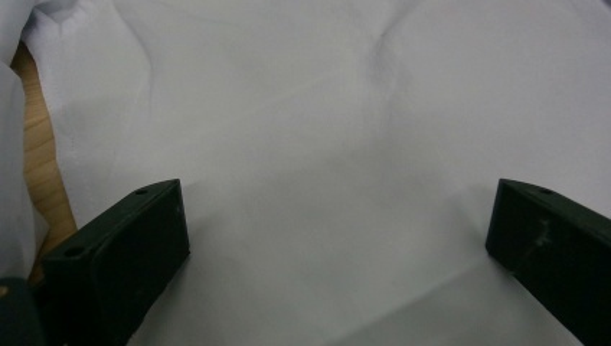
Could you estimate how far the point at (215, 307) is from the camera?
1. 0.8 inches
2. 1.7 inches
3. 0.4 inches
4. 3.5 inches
4

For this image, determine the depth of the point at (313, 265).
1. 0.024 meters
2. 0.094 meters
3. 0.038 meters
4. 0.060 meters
2

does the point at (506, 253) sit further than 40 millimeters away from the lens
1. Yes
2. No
1

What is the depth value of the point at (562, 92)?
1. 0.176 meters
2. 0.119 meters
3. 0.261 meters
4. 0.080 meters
2

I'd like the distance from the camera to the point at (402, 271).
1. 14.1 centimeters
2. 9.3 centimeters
2

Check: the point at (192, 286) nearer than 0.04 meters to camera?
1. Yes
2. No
2

